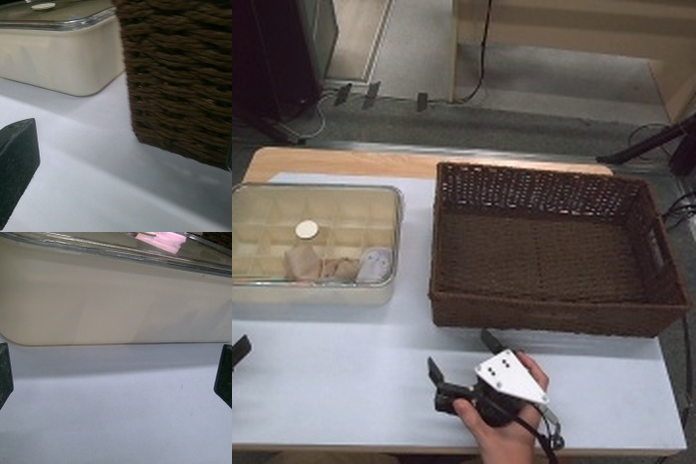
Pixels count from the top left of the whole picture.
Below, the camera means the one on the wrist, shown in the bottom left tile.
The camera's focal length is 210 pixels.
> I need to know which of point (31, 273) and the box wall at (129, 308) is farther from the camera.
box wall at (129, 308)
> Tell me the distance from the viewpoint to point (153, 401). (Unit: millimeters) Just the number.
155
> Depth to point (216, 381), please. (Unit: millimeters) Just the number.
99
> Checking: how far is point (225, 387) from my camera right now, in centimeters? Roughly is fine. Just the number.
9
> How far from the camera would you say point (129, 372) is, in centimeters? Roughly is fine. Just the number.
17
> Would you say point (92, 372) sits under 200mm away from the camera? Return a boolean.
true
